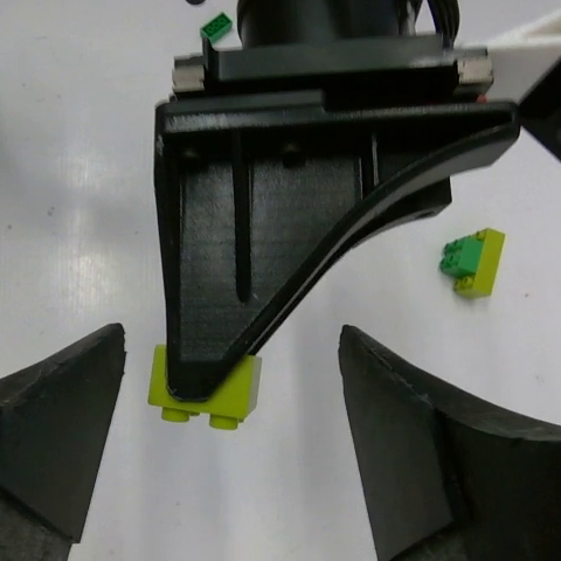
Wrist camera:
Query: If the picture were mirrored vertically, on which side of the dark green lego seen at (217,28) would the yellow-green lego seen at (477,285) show up, right or left?
Result: Right
Query: If the photo were rotated 180 degrees, would the yellow-green lego seen at (477,285) be to the right or left of the dark green lego seen at (217,28)?
Result: Left
